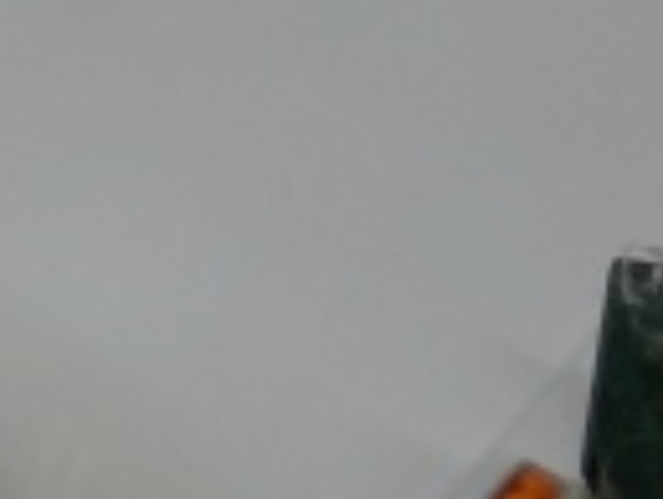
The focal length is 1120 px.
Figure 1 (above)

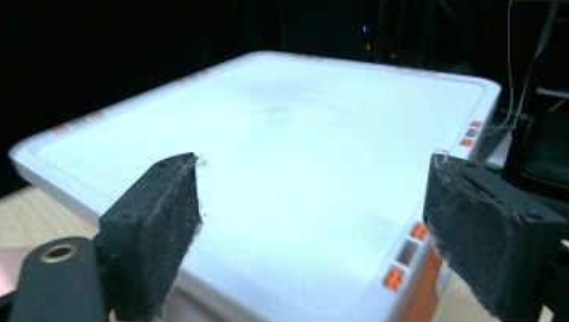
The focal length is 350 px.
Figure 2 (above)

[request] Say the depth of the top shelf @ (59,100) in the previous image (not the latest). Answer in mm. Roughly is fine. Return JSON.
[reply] {"estimate_mm": 162}
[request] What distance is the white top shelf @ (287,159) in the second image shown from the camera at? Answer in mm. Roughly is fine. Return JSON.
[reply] {"estimate_mm": 189}
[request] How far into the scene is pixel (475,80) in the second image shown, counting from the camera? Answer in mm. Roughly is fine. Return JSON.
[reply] {"estimate_mm": 276}
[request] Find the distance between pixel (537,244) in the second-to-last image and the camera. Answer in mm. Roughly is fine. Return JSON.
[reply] {"estimate_mm": 146}
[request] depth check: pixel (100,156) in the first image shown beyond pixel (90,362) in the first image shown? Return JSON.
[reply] {"estimate": true}
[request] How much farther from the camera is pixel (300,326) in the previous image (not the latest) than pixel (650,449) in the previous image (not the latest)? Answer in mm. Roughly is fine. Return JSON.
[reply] {"estimate_mm": 38}
